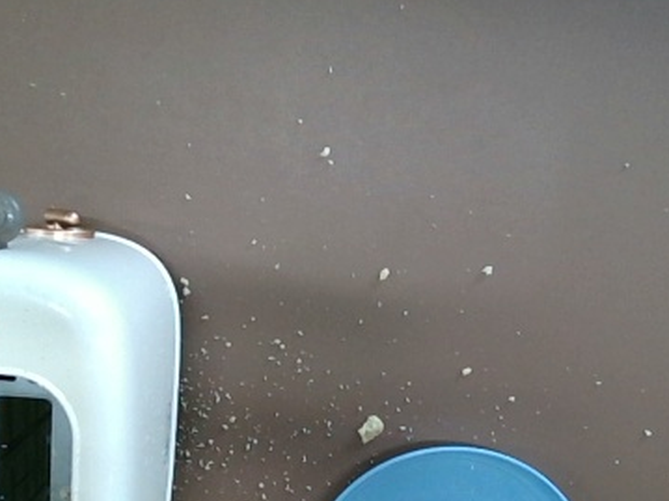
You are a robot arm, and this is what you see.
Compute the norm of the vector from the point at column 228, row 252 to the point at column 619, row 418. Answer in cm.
Somewhere around 29.0 cm.
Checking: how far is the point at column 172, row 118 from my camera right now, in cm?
The point at column 172, row 118 sits about 45.9 cm away.
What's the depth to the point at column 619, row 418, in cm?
About 49.4 cm from the camera.
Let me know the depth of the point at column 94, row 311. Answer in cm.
That's 31.3 cm.
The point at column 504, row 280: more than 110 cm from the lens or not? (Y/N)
N
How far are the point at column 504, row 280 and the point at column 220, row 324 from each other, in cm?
They're about 18.9 cm apart.
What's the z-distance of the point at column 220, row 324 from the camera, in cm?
The point at column 220, row 324 sits about 47.1 cm away.
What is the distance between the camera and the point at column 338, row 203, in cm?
That's 47.1 cm.
